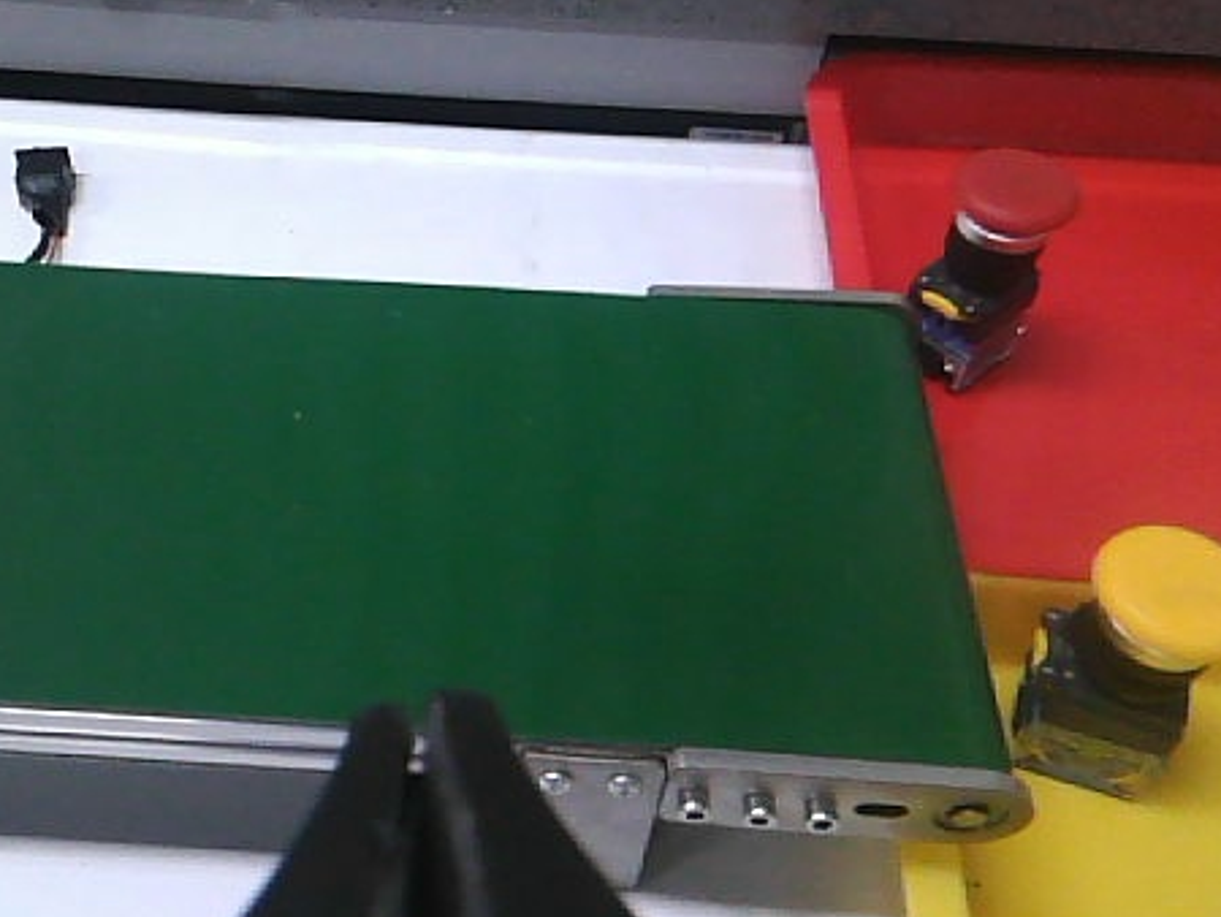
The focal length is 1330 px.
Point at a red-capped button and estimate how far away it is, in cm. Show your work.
Location: (1016, 193)
Edge pixels: (956, 192), (1078, 192)
Size in pixels = 1078 − 956 = 122 px
Actual size ≈ 3.6 cm
Depth = focal length × actual size / size in pixels = 1330 × 3.6 / 122 = 39.2 cm
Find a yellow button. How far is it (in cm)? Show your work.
Location: (1178, 595)
Edge pixels: (1146, 527), (1212, 660)
Size in pixels = √((1212 − 1146)² + (660 − 527)²) = 148 px
Actual size ≈ 3.5 cm
Depth = focal length × actual size / size in pixels = 1330 × 3.5 / 148 = 31.5 cm
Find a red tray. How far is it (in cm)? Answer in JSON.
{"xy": [1138, 405], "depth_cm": 45.7}
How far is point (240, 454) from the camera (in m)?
0.359
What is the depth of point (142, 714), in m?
0.310
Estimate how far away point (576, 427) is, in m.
0.364
